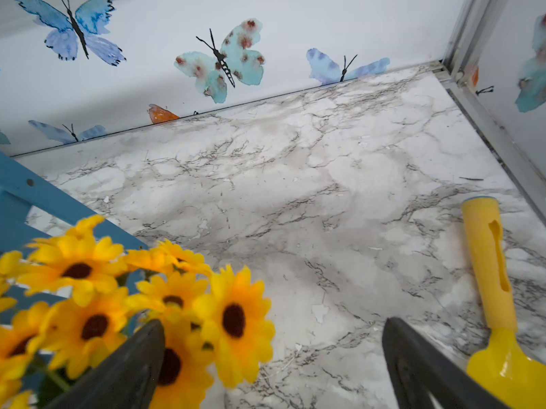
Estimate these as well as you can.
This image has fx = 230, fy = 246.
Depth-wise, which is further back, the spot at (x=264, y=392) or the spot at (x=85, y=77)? The spot at (x=85, y=77).
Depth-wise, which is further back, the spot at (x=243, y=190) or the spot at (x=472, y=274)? The spot at (x=243, y=190).
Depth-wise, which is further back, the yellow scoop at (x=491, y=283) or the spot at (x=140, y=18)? The spot at (x=140, y=18).
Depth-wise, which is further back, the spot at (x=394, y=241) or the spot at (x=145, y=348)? The spot at (x=394, y=241).
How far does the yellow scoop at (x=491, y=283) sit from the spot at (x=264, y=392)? About 20.1cm.
